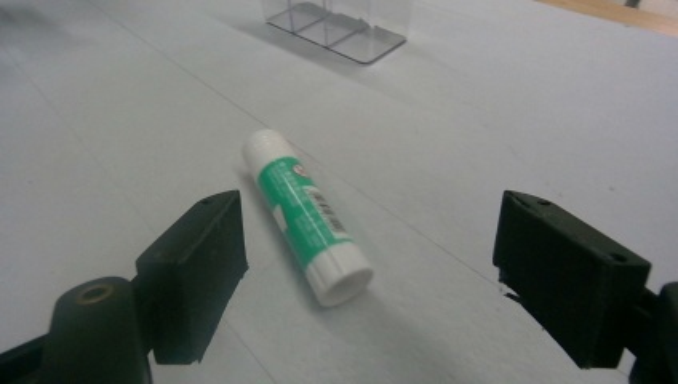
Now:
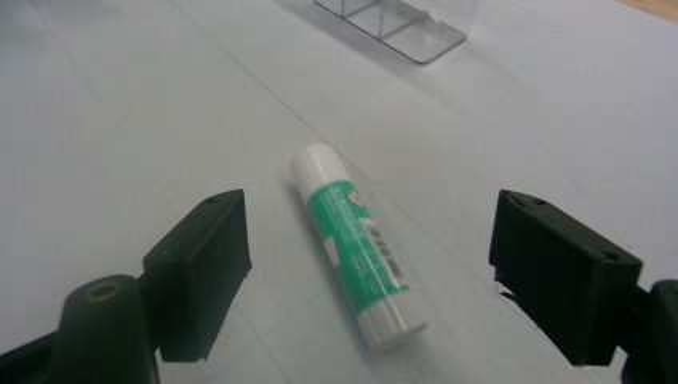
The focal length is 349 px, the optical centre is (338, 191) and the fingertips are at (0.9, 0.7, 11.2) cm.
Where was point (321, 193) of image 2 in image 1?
[267, 169]
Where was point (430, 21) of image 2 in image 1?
[368, 27]
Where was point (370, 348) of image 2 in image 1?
[319, 301]
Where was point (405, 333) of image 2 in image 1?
[346, 278]
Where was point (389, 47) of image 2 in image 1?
[336, 53]
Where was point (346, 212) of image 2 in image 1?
[290, 181]
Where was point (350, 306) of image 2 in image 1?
[300, 266]
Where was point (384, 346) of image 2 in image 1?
[334, 299]
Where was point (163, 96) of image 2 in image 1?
[125, 111]
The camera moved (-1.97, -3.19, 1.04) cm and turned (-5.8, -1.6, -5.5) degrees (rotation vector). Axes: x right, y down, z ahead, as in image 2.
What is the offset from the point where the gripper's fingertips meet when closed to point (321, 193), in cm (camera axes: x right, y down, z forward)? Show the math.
Match in image 1: (267, 169)
Lens distortion: small
Corrected for the turn = (267, 169) rotated by (5.8, 1.6, 5.5) degrees = (280, 127)
Shift in y = 127 - 193 = -66 px
Pixels from centre = 127 - 191 = -64 px
Depth = (focal length * move down - pixels from centre * move ahead) / shift = (349 * (-3.19) - (-64) * 1.04) / (-66) = (-1113.31 - (-66.56)) / (-66) = -1046.75 / (-66) = 15.9 cm
Right of the camera = (x - centre x) * depth / focal length = (321 - 338) * 15.9 / 349 = -0.8 cm
Down from the camera = (y - centre y) * depth / focal length = (193 - 191) * 15.9 / 349 = 0.1 cm
From the fingertips = (right, down, depth) - fingertips = (-0.8, 0.1, 15.9) - (0.9, 0.7, 11.2) = (-1.7, -0.6, 4.7) cm
If I closed now, would that point be between the fingertips? no
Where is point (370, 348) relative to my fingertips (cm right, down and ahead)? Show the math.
Match in image 1: (319, 301)
Lens distortion: small
Corrected for the turn = (319, 301) rotated by (5.8, 1.6, 5.5) degrees = (321, 261)
Shift in y = 261 - 348 = -87 px
Pixels from centre = 261 - 191 = 70 px
Depth = (focal length * move down - pixels from centre * move ahead) / shift = (349 * (-3.19) - 70 * 1.04) / (-87) = (-1113.31 - 72.8) / (-87) = -1186.11 / (-87) = 13.6 cm
Right of the camera = (x - centre x) * depth / focal length = (370 - 338) * 13.6 / 349 = 1.2 cm
Down from the camera = (y - centre y) * depth / focal length = (348 - 191) * 13.6 / 349 = 6.1 cm
From the fingertips = (right, down, depth) - fingertips = (1.2, 6.1, 13.6) - (0.9, 0.7, 11.2) = (0.3, 5.4, 2.4) cm
If I closed now, would that point be between the fingertips? no
